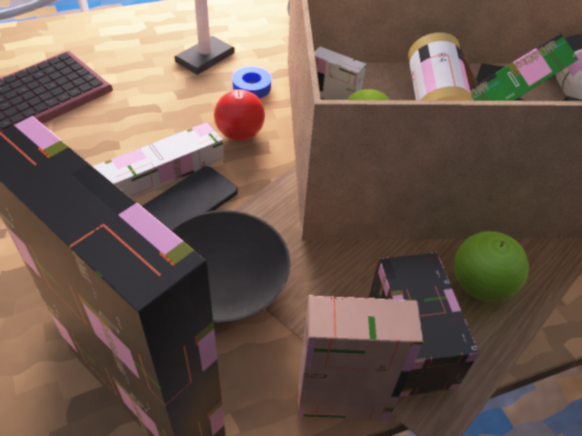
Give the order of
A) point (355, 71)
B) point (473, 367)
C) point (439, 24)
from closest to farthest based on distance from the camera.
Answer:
point (473, 367)
point (355, 71)
point (439, 24)

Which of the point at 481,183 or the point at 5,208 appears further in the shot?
the point at 481,183

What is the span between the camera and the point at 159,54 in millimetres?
1006

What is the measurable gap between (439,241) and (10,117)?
2.105 feet

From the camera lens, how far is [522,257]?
2.154 feet

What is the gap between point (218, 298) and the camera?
68.0cm

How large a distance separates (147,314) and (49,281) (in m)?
0.179

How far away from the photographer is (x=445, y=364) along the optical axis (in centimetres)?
57.0

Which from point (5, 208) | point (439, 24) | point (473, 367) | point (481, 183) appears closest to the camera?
point (5, 208)

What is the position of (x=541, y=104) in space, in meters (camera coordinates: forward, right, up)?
(0.597, 0.258, 0.117)

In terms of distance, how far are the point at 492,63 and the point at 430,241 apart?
0.442m

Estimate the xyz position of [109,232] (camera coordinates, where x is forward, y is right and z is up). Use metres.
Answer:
(0.369, -0.116, -0.009)

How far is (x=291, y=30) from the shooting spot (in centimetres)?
90.2

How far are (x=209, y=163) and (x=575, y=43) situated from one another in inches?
24.62

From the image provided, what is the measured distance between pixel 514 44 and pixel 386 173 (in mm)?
501

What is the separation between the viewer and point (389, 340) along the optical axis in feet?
1.548

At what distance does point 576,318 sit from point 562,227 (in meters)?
0.125

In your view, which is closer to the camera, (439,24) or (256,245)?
(256,245)

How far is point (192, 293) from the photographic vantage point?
368mm

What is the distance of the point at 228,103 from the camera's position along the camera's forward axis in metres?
0.823

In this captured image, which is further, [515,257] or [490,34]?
[490,34]

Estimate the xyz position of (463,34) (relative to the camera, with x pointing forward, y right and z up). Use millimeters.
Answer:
(978, 291, 311)

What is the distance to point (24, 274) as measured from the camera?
0.696 metres
